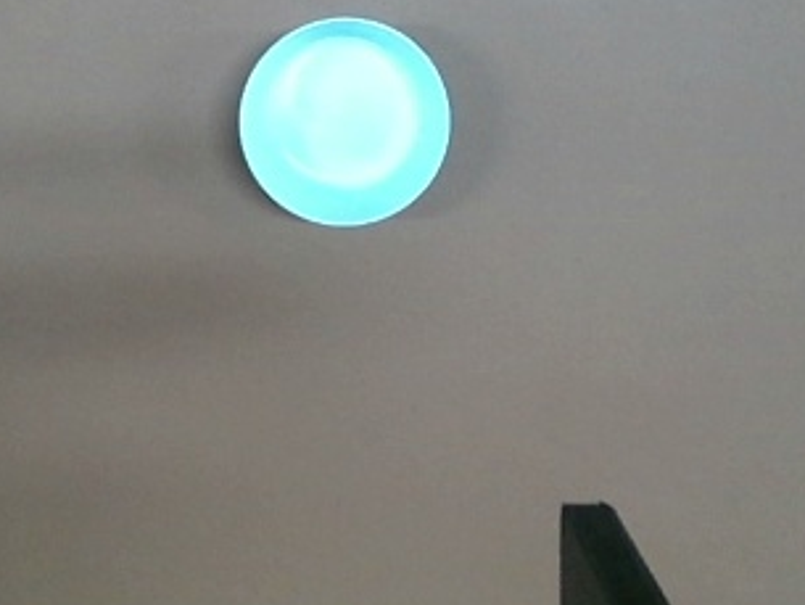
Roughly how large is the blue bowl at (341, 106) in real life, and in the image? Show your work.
Physical size ≈ 12.0 cm
Edges: (241, 122), (450, 122)
Size in pixels = 450 - 241 = 209 px
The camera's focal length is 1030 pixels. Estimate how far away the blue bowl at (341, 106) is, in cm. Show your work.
Distance = focal length * physical size / size in pixels = 1030 * 12.0 / 209 = 59.1 cm
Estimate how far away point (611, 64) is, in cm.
61.0
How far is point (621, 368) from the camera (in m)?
0.642
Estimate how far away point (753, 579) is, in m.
0.667
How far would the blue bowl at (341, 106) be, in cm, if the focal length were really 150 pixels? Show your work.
Distance = focal length * physical size / size in pixels = 150 * 12.0 / 209 = 8.6 cm
